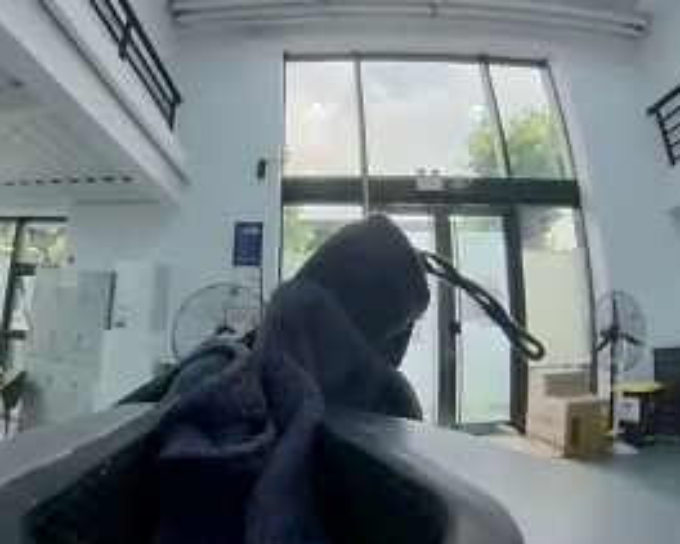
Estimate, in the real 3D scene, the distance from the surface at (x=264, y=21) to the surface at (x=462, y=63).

About 255.9 centimetres, straight-line.

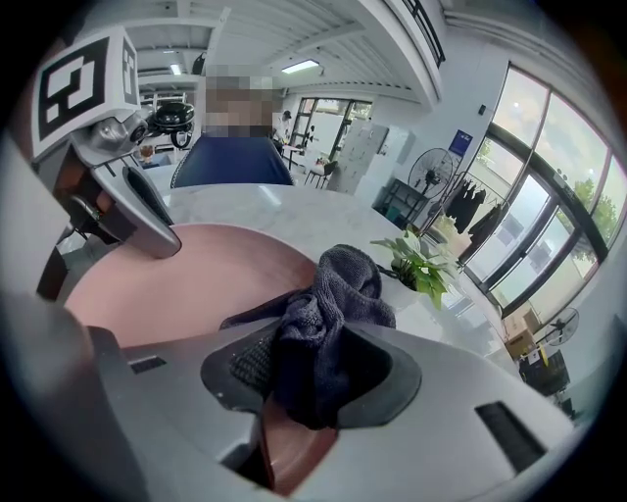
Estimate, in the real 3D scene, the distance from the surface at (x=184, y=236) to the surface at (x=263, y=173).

About 50.3 centimetres, straight-line.

